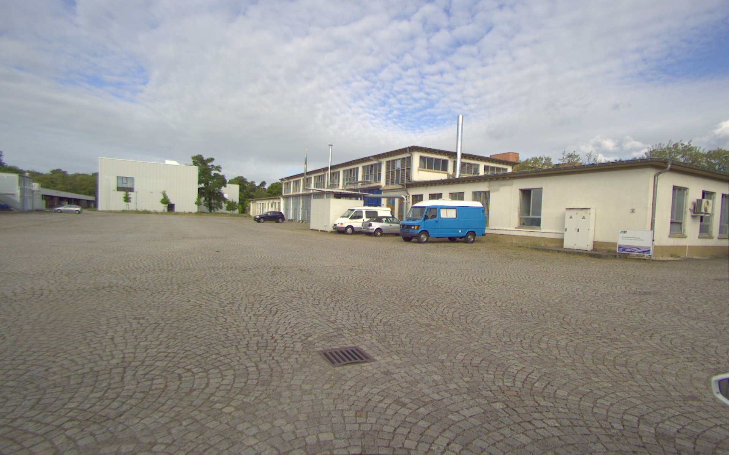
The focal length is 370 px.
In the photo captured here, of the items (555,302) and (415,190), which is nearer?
(555,302)

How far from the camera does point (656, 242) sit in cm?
1749

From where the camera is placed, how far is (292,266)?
9.82 meters

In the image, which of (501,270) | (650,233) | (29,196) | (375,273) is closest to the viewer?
(375,273)

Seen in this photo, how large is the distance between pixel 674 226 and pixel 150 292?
22.7 meters

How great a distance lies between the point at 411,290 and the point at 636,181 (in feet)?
49.1

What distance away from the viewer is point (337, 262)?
11.0 meters

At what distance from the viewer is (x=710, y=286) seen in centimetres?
911

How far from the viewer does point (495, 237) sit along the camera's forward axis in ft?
78.0

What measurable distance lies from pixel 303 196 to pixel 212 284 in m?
51.3

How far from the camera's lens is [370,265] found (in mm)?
10792

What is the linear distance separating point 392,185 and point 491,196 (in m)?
12.7

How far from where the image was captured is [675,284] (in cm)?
931

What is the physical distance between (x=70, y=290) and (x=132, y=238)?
9493mm

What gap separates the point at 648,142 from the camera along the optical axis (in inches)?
2484

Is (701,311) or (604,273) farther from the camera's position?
(604,273)

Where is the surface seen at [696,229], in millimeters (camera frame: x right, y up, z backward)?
(17369, 57, -19704)

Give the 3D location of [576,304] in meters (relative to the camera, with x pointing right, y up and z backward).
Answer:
(3.96, -1.35, -7.07)

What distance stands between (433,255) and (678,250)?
14063mm

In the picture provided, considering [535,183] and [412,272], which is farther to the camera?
[535,183]

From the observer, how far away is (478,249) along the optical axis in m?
16.3

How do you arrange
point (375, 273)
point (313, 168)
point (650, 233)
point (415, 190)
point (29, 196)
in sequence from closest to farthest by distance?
point (375, 273) < point (650, 233) < point (415, 190) < point (313, 168) < point (29, 196)

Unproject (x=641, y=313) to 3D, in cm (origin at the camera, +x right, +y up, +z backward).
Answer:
(470, -136, -641)
